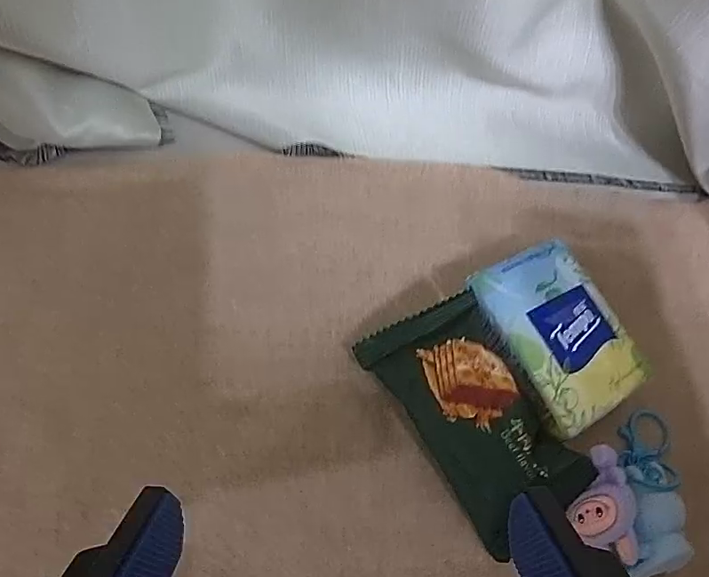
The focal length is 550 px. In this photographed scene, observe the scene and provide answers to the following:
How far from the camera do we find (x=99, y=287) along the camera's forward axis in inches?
8.57

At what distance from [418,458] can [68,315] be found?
156mm

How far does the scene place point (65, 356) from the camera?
201 mm

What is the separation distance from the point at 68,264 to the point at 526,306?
196 millimetres

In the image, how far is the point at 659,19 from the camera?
20.2 centimetres

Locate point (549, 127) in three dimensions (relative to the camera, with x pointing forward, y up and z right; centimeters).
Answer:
(26.0, 8.4, 10.0)

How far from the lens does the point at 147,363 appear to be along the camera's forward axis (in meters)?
0.204

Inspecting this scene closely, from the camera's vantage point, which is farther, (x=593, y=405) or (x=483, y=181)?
(x=483, y=181)

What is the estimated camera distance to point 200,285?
223 mm

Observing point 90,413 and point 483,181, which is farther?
point 483,181

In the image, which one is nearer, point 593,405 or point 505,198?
point 593,405

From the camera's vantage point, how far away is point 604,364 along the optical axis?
19.4 cm

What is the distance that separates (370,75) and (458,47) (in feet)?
0.137

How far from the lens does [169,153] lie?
0.828 ft

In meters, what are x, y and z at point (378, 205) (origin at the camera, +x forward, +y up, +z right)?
(0.254, 0.039, 0.011)

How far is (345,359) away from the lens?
0.706 feet

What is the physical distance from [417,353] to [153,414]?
0.104 meters
